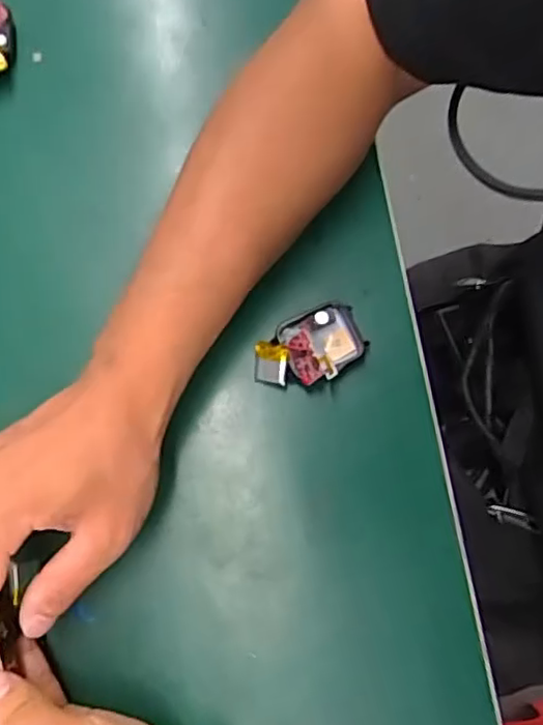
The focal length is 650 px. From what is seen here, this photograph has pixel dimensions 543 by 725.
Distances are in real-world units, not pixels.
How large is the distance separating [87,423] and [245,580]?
121 millimetres

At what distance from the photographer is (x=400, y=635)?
0.341 m

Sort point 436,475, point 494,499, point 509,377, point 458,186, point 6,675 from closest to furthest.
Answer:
point 6,675, point 436,475, point 509,377, point 494,499, point 458,186

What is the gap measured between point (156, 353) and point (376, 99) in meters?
0.174

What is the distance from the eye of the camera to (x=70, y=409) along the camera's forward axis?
0.295 meters

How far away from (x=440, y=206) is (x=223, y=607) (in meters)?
0.988

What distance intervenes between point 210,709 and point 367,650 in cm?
8.6

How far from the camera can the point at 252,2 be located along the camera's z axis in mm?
434

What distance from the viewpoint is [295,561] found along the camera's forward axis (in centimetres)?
34.5

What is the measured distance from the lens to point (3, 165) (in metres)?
0.402

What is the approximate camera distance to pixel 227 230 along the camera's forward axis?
322mm

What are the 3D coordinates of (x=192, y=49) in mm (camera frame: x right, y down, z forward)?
(-51, -200, 424)

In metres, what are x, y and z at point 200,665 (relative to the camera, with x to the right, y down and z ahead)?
(-0.036, 0.154, 0.326)

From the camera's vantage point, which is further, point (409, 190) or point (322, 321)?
point (409, 190)

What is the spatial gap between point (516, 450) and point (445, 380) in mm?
103

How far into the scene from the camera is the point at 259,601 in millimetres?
339

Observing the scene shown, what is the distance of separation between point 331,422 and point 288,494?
1.84 inches

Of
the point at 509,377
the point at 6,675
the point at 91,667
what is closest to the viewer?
the point at 6,675

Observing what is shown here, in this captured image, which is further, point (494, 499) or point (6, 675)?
point (494, 499)

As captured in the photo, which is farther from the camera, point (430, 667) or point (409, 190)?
point (409, 190)

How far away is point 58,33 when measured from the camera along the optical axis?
1.380ft

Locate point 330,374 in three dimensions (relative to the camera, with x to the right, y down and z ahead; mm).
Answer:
(30, 6, 341)

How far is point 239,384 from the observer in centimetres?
36.7
